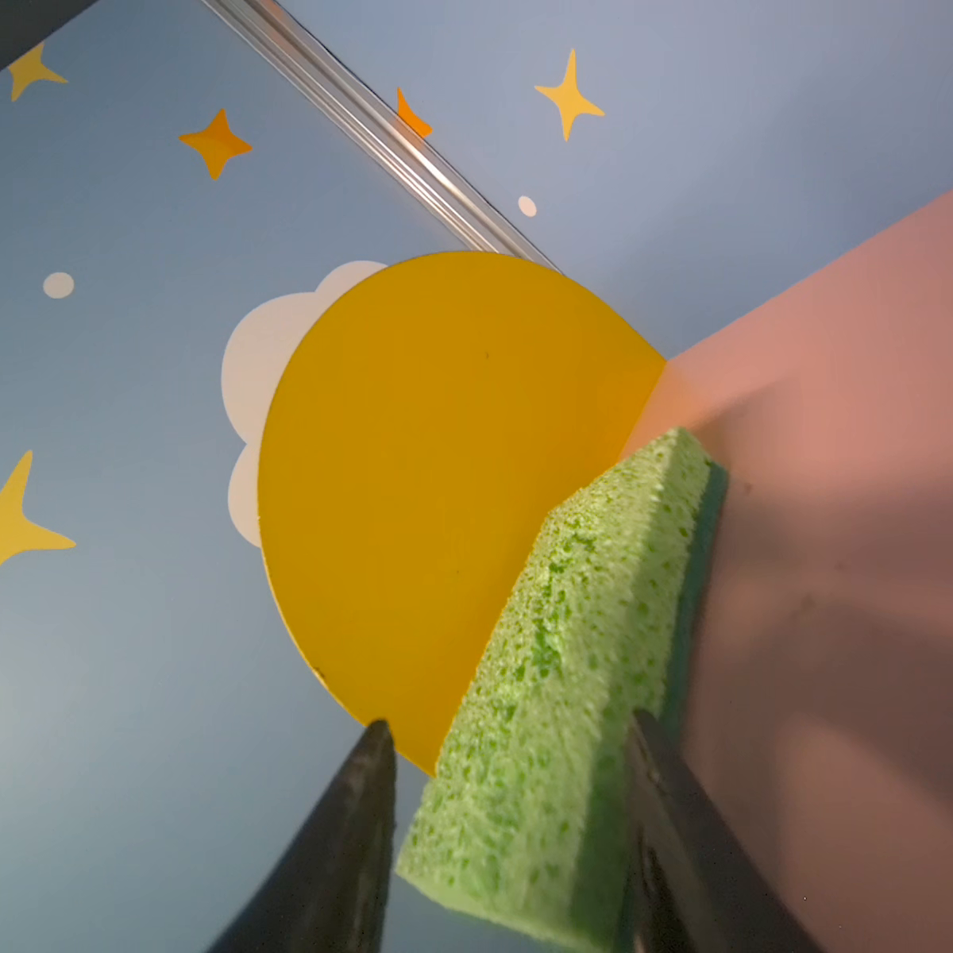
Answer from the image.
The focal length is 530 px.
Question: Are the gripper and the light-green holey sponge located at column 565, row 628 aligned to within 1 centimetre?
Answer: Nope

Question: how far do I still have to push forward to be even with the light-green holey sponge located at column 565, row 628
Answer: Roughly 4 centimetres

